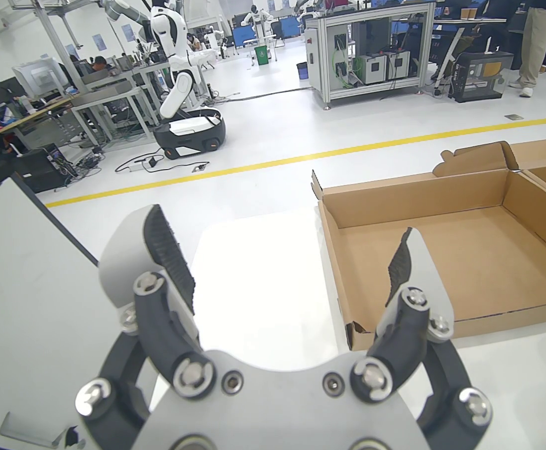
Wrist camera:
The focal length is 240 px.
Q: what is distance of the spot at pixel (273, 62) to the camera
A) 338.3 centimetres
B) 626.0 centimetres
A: B) 626.0 centimetres
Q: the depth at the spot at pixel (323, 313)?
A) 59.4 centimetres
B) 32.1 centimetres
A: B) 32.1 centimetres
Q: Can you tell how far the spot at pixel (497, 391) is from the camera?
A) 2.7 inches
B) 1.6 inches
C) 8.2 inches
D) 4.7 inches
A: C) 8.2 inches
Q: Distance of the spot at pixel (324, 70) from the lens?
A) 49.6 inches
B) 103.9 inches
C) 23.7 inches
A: B) 103.9 inches
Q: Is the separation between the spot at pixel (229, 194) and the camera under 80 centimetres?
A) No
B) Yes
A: A) No
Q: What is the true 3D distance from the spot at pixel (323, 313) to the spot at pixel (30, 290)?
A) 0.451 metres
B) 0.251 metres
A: A) 0.451 metres
